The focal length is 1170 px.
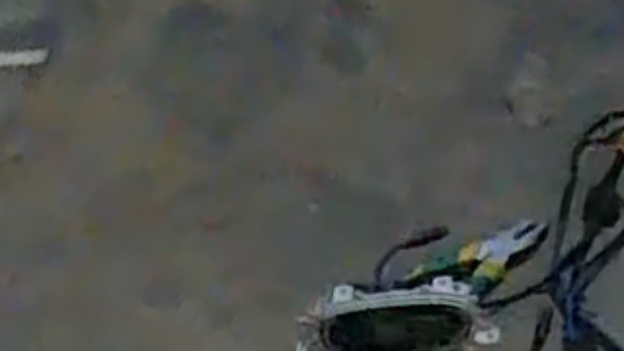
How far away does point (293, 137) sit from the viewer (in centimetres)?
114.3

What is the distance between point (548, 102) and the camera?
44.18 inches

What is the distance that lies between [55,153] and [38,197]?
1.76 inches

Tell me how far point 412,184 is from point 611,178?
0.688 ft

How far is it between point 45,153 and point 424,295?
0.418 metres

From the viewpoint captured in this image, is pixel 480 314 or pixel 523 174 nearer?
pixel 480 314

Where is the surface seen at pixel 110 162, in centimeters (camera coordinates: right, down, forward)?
(-18.8, -1.3, 112.8)

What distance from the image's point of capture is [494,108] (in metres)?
1.125

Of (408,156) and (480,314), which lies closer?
(480,314)

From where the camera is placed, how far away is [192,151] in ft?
3.739

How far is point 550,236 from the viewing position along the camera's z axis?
1.011 m

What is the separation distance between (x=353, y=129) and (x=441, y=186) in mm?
114

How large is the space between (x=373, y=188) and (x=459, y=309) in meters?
0.276

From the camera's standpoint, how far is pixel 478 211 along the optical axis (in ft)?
3.916

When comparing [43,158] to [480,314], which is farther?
[43,158]

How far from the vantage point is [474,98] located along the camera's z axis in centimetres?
112.4

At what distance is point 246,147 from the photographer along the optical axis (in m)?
1.148

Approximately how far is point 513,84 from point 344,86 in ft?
0.533

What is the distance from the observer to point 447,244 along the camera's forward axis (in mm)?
1019

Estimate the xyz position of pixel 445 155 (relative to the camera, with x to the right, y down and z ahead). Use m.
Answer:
(0.132, -0.020, 1.148)

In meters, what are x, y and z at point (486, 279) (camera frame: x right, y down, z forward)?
(0.150, 0.090, 0.999)
